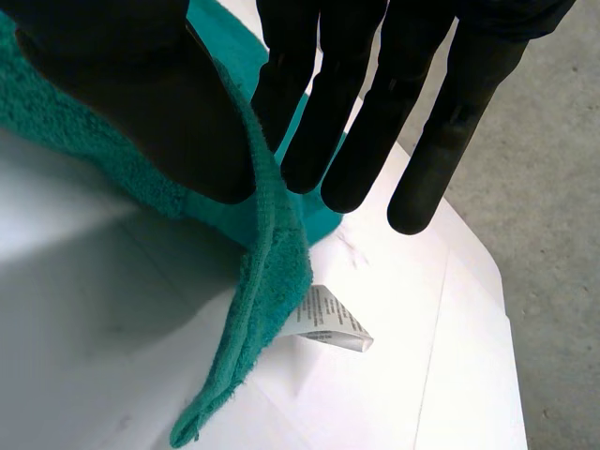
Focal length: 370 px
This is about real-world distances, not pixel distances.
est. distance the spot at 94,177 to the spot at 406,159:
0.516 m.
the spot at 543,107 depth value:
0.538 m.
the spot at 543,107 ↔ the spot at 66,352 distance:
0.640 m.
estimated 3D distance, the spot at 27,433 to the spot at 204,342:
0.070 m.
